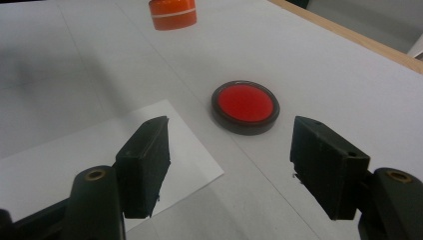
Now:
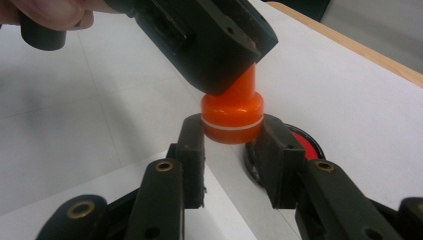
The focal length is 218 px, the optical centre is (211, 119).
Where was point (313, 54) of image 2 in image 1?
[282, 29]
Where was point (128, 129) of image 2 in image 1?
[112, 93]
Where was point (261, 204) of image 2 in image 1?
[224, 141]
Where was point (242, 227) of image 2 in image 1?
[207, 157]
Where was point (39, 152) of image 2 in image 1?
[36, 112]
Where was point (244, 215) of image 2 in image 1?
[209, 149]
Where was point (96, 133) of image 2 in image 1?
[84, 97]
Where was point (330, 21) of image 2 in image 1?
[314, 7]
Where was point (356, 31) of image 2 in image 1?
[341, 17]
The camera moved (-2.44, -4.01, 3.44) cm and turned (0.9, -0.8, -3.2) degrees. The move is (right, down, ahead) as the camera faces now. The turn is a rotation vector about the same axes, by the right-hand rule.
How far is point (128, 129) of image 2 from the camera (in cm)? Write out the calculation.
Match in image 1: (112, 93)
Lens distortion: small
Corrected for the turn = (112, 93) rotated by (-0.9, 0.8, 3.2) degrees = (117, 91)
Shift in y = 91 - 129 = -38 px
Pixels from centre = 91 - 119 = -28 px
Depth = (focal length × move down - pixels from centre × move ahead) / shift = (218 × (-4.01) - (-28) × 3.44) / (-38) = (-874.18 - (-96.32)) / (-38) = -777.86 / (-38) = 20.5 cm
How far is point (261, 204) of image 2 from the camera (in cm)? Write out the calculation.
Match in image 1: (224, 141)
Lens distortion: small
Corrected for the turn = (224, 141) rotated by (-0.9, 0.8, 3.2) degrees = (226, 145)
Shift in y = 145 - 204 = -59 px
Pixels from centre = 145 - 119 = 26 px
Depth = (focal length × move down - pixels from centre × move ahead) / shift = (218 × (-4.01) - 26 × 3.44) / (-59) = (-874.18 - 89.44) / (-59) = -963.62 / (-59) = 16.3 cm
